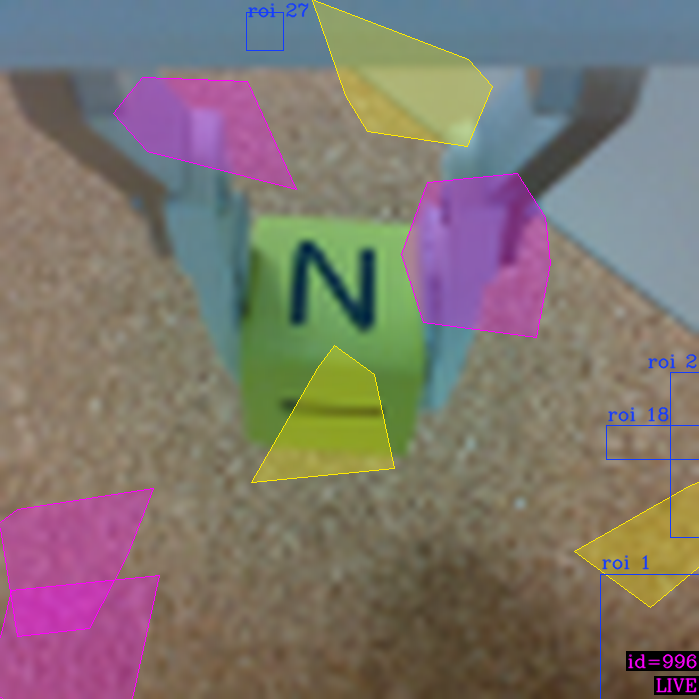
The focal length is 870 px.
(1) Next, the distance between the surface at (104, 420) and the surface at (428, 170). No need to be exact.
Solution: 15 cm
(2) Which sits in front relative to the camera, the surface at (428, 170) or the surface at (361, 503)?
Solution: the surface at (361, 503)
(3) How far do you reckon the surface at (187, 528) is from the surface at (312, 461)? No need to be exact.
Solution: 4 cm
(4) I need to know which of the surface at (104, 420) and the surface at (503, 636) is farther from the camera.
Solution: the surface at (104, 420)
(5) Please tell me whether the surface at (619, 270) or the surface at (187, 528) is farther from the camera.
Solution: the surface at (619, 270)
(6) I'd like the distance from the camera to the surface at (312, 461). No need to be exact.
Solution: 26 cm
